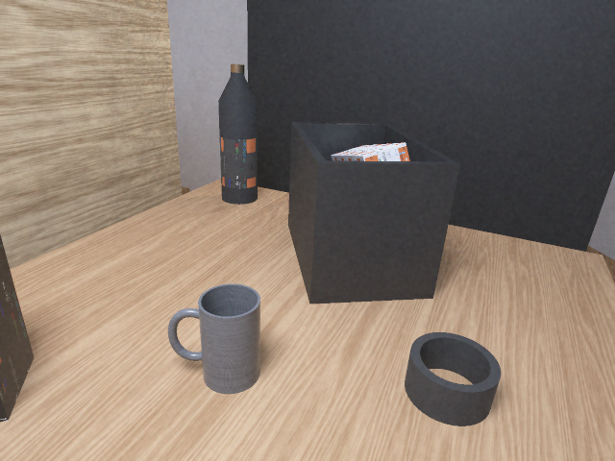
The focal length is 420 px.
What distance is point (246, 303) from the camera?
49.3 centimetres

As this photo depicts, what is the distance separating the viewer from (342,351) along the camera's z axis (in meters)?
0.55

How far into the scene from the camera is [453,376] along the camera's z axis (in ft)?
1.69

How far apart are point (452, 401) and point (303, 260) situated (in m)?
0.33

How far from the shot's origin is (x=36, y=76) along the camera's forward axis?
811 millimetres

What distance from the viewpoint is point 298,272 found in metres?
0.73

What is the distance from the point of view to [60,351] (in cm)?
52.1

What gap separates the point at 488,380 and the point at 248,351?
0.843 ft

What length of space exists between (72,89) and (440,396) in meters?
0.90

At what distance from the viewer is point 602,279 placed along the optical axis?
75.6 centimetres

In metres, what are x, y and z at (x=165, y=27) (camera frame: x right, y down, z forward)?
(-0.364, -0.522, 1.081)

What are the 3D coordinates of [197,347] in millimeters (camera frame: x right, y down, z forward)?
(-141, 150, 540)

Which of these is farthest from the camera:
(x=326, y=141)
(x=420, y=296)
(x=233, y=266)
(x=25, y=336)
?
(x=326, y=141)

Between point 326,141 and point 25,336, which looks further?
point 326,141

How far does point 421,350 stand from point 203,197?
2.332 ft

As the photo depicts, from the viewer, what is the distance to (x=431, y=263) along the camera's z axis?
64.4cm

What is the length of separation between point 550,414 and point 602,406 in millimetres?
70

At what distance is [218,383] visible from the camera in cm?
46.6

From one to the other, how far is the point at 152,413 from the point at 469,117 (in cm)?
92.9

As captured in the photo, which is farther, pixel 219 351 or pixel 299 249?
pixel 299 249

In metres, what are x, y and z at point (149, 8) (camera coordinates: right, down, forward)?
(-0.383, -0.540, 1.021)

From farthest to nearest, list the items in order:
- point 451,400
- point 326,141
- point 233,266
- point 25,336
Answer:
point 326,141, point 233,266, point 25,336, point 451,400

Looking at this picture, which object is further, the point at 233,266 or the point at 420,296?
the point at 233,266
